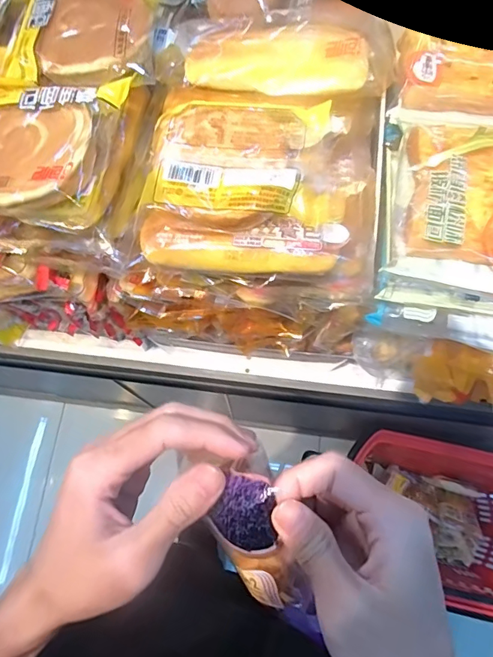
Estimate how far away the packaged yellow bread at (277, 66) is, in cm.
36.1
